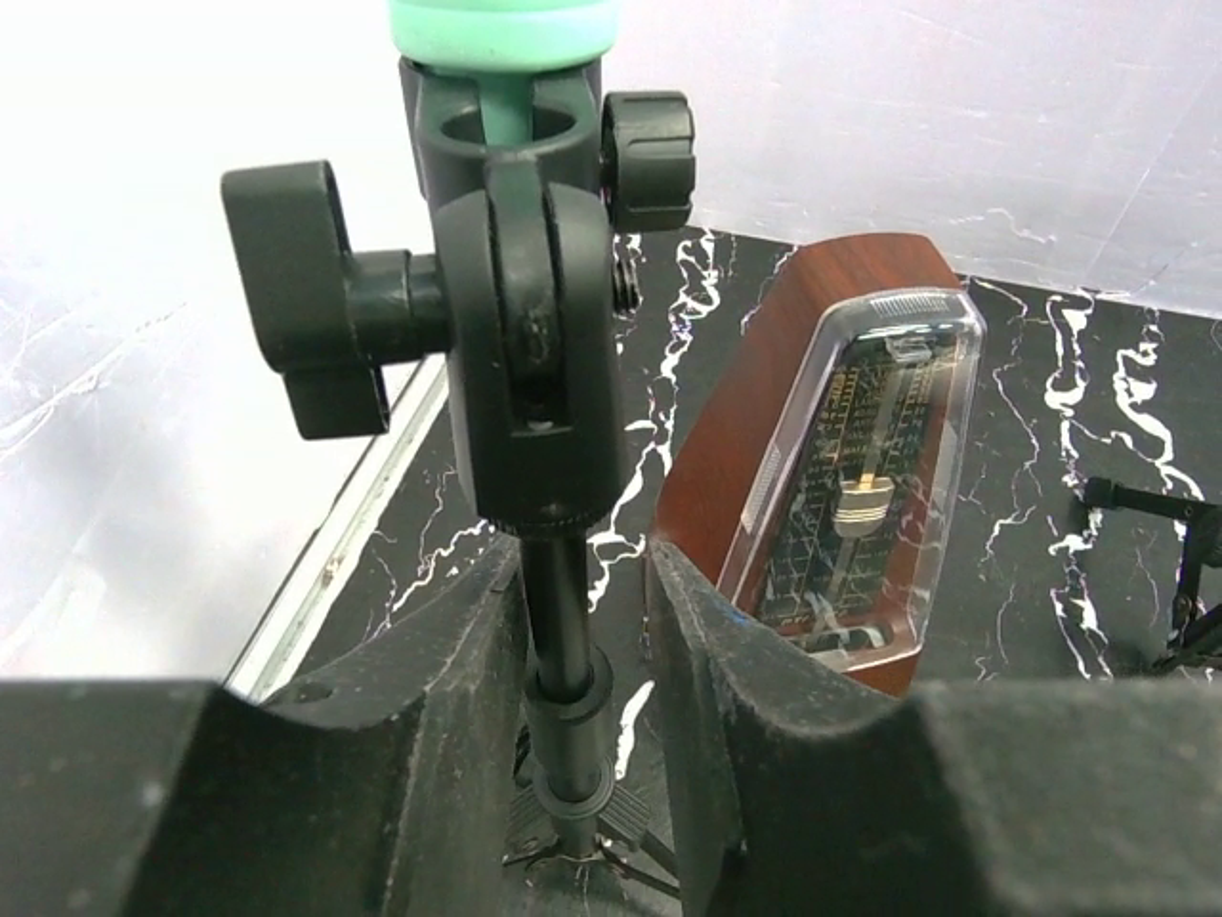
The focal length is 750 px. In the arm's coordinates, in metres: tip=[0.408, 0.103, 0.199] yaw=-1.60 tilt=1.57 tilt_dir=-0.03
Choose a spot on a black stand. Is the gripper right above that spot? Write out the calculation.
Black stand: pixel (1194, 644)
Spot straight below the gripper: (587, 556)
Error right in the image ≈ 0.246 m
Error up in the image ≈ 0.057 m, after correcting for the viewing angle (in raw pixels, the point is below the landing spot)
Image right, in the arm's axes = (cos(yaw), sin(yaw)) = (cos(-1.60), sin(-1.60)) = (-0.029, -1.000)
Image up, in the arm's axes = (-sin(yaw), cos(yaw)) = (1.000, -0.029)
Move = error right × image right + error up × image up = 0.246 × (-0.029, -1.000) + 0.057 × (1.000, -0.029) = (0.050, -0.248) m
Target = tip + move = (0.408, 0.103) + (0.050, -0.248) = (0.458, -0.145) m
Distance to move = √(0.050² + (-0.248)²) = 0.253 m
Lined up (within 0.02 m)? 0.253 ≥ 0.02, so no
